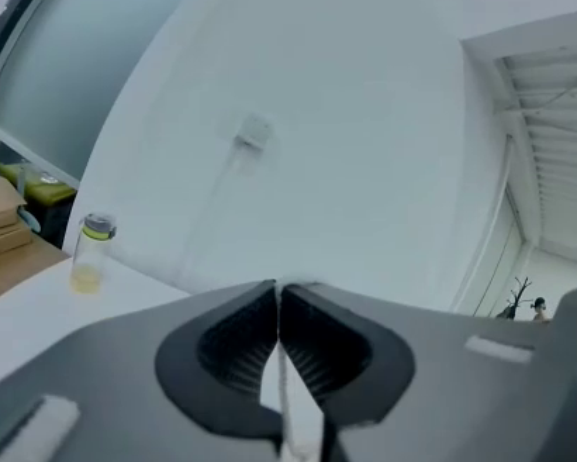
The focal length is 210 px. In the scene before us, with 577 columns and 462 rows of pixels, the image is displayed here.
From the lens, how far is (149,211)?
51.8cm

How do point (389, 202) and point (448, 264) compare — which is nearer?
point (389, 202)

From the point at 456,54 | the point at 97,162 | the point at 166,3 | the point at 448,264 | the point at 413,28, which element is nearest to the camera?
the point at 97,162

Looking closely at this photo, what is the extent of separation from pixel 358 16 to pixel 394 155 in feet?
1.84

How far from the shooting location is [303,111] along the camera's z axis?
0.57 metres

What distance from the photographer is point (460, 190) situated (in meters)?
1.07

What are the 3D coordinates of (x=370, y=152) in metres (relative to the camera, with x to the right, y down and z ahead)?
(0.305, -0.274, 0.710)

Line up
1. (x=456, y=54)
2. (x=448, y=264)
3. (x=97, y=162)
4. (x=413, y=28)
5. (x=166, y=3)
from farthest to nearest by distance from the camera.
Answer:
(x=448, y=264), (x=456, y=54), (x=413, y=28), (x=166, y=3), (x=97, y=162)

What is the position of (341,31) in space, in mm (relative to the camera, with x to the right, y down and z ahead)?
(193, -656, 505)

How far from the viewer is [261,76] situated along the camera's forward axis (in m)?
0.49

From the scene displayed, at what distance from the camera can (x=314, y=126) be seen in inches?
23.53

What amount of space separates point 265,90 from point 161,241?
52.7 cm

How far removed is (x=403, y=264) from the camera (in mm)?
1004

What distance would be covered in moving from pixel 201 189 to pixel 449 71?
1305 mm

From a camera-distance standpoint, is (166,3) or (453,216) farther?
(453,216)

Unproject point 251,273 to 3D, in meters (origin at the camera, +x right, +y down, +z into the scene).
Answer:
(-0.119, 0.141, 0.694)

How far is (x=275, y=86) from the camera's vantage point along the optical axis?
51.1cm

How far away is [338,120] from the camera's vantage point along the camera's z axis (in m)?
0.62

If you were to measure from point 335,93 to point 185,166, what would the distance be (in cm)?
52.2

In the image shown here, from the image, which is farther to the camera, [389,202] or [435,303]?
[435,303]

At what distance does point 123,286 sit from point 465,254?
1929mm

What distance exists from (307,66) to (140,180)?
595 mm

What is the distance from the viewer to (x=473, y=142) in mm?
1008
